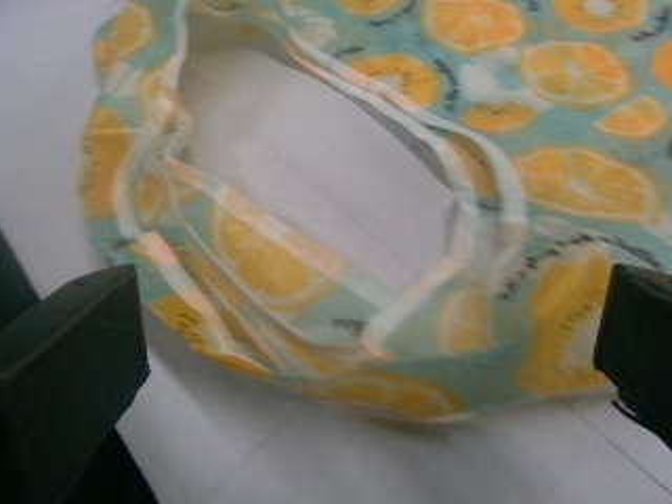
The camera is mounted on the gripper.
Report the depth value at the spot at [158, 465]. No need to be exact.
It's 0.14 meters away.
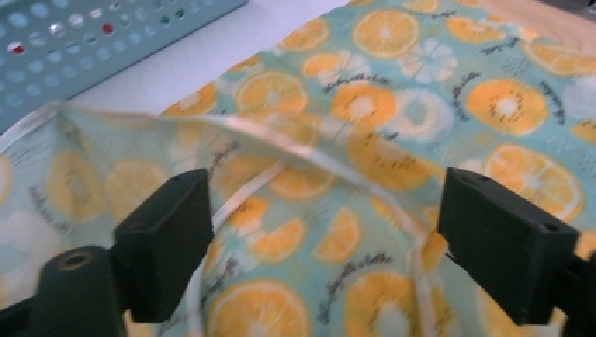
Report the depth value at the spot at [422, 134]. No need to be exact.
It's 0.20 meters away.
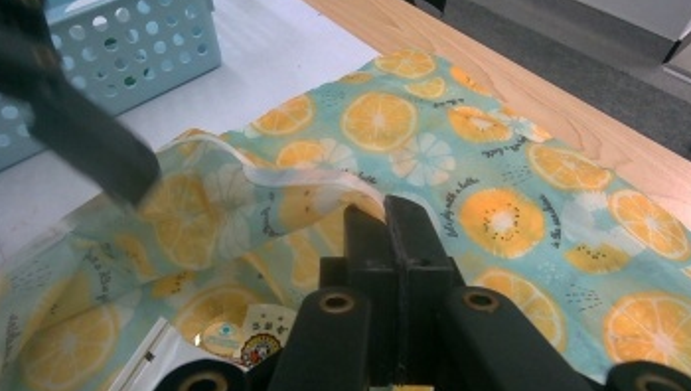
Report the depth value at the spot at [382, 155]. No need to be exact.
It's 0.29 meters away.
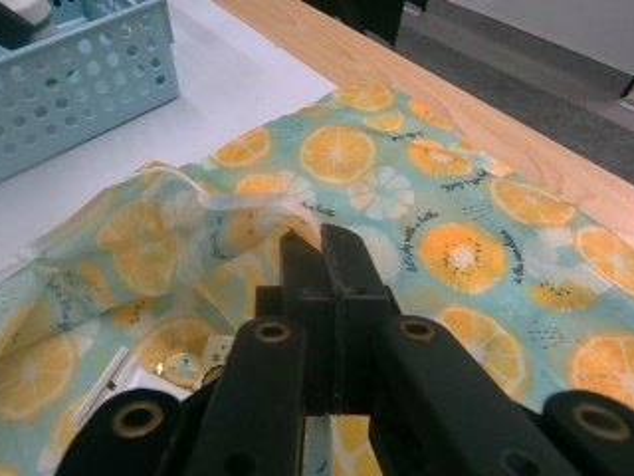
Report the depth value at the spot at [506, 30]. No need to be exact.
It's 1.54 meters away.
